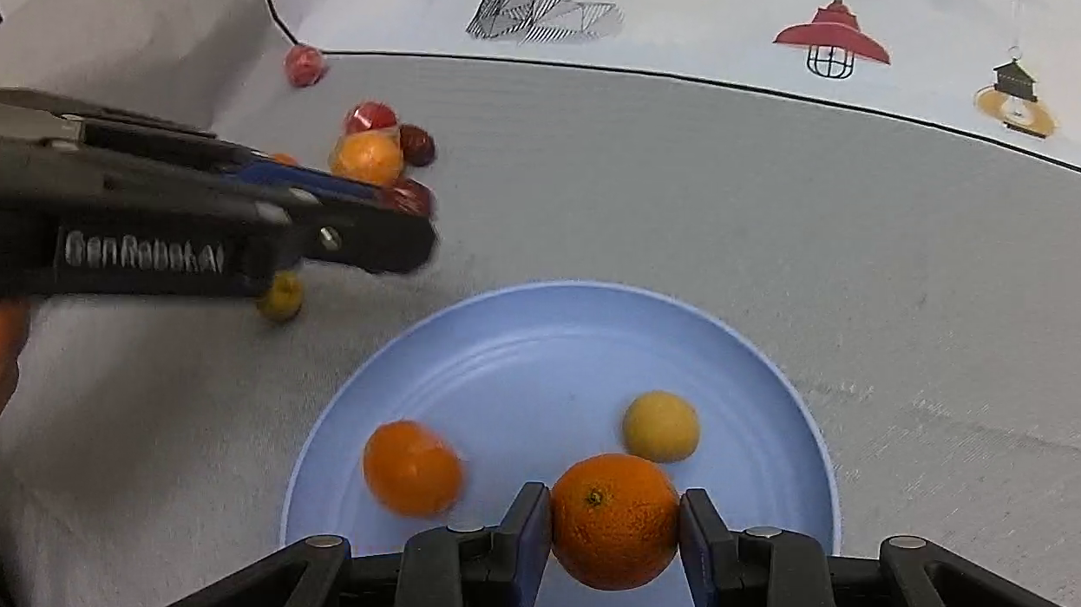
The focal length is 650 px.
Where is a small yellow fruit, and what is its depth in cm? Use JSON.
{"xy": [663, 424], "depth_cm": 23.5}
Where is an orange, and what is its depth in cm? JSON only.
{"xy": [614, 505], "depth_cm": 14.7}
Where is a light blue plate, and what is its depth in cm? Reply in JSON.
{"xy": [527, 376], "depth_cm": 27.0}
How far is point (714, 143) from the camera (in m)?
0.36
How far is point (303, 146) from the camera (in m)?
0.39
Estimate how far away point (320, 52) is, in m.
0.47
